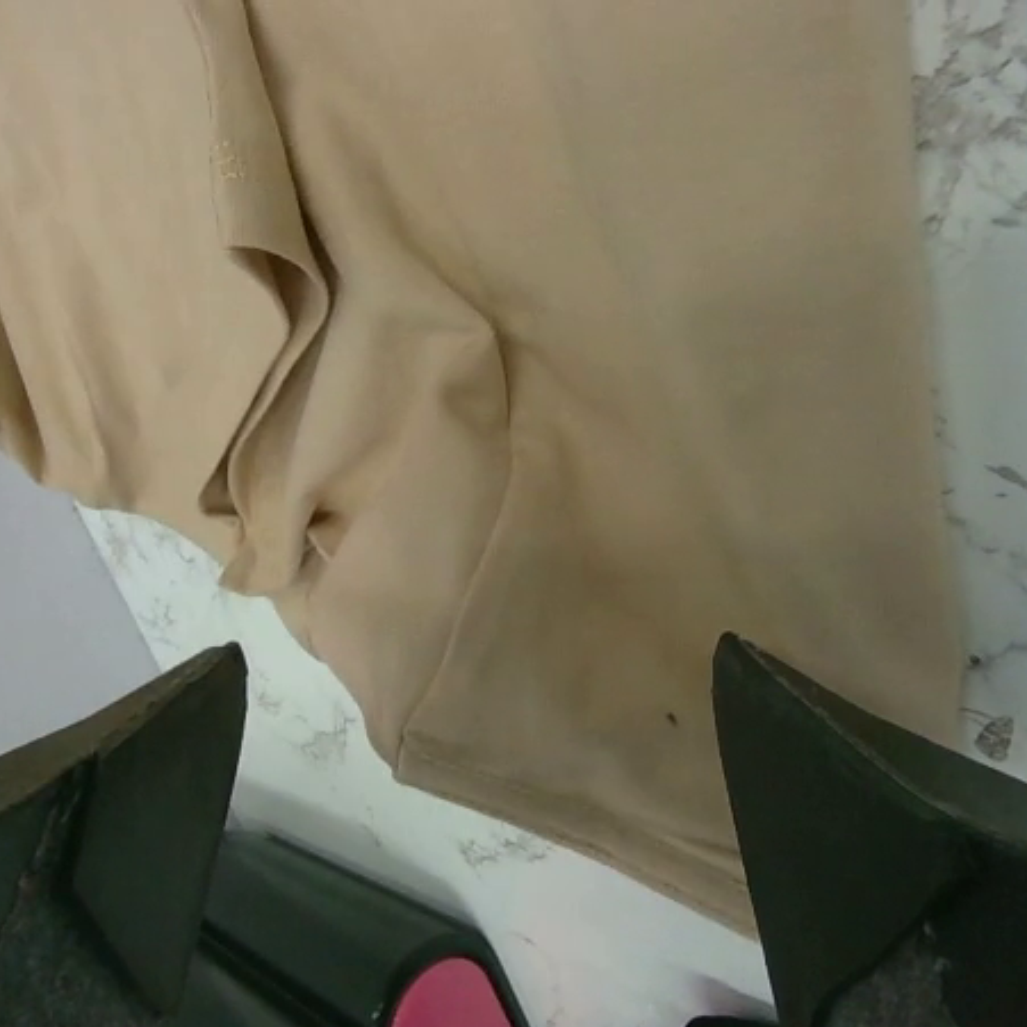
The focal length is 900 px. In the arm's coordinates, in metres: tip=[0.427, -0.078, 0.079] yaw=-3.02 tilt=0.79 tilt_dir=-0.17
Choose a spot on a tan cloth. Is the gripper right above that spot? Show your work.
Tan cloth: at (568, 411)
Spot straight below the gripper: (653, 529)
Offset right in the picture ≈ -0.025 m
Offset up in the picture ≈ 0.015 m
Picture right, in the arm's axes = (cos(yaw), sin(yaw)) = (cos(-3.02), sin(-3.02)) = (-0.993, -0.121)
Picture up, in the arm's axes = (-sin(yaw), cos(yaw)) = (0.121, -0.993)
Move = offset right × picture right + offset up × picture up = -0.025 × (-0.993, -0.121) + 0.015 × (0.121, -0.993) = (0.027, -0.012) m
Target = tip + move = (0.427, -0.078) + (0.027, -0.012) = (0.454, -0.090) m
Distance to move = √(0.027² + (-0.012)²) = 0.030 m
Lined up (within 0.02 m)? 0.030 ≥ 0.02, so no
